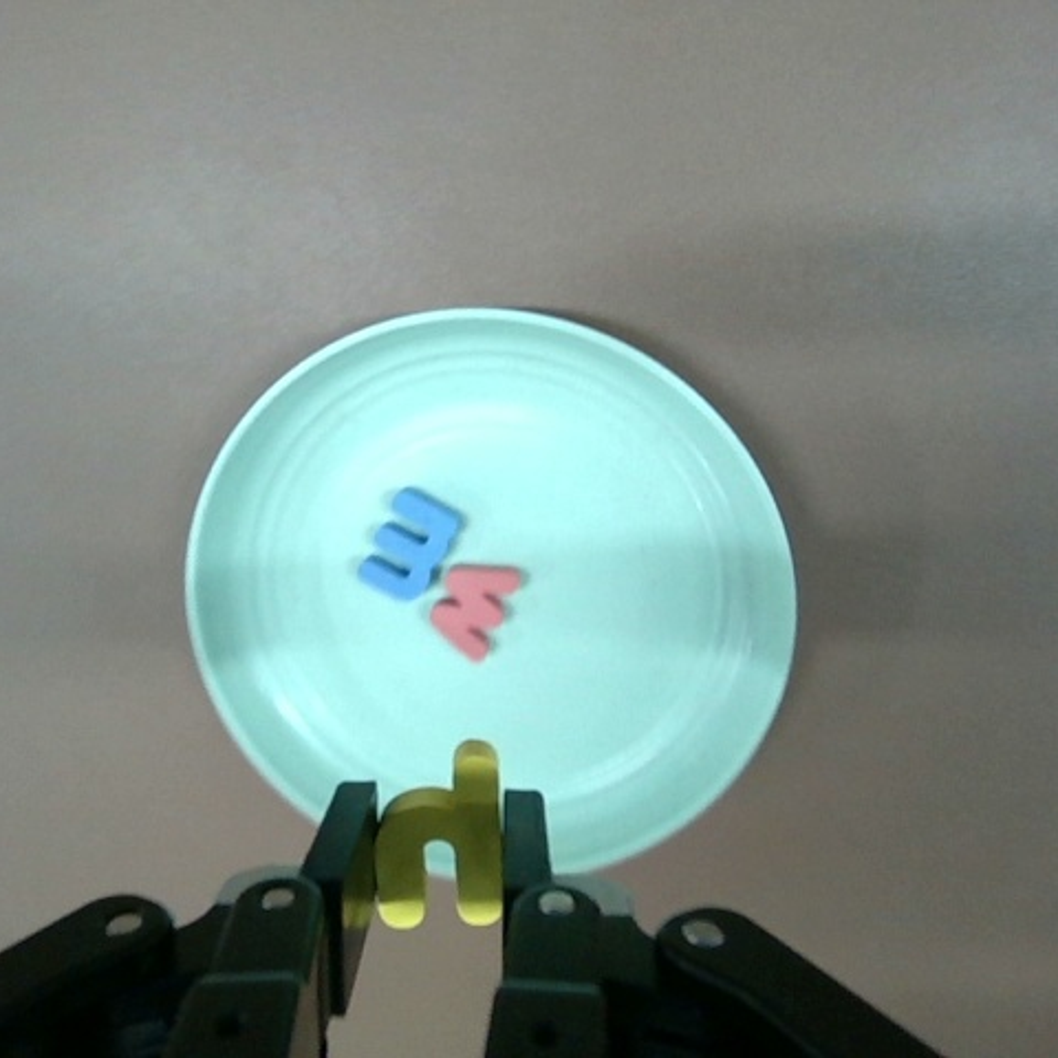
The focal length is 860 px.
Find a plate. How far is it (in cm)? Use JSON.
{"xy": [624, 693], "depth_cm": 30.3}
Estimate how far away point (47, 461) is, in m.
0.307
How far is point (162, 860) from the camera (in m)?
0.354
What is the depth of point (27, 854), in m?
0.361
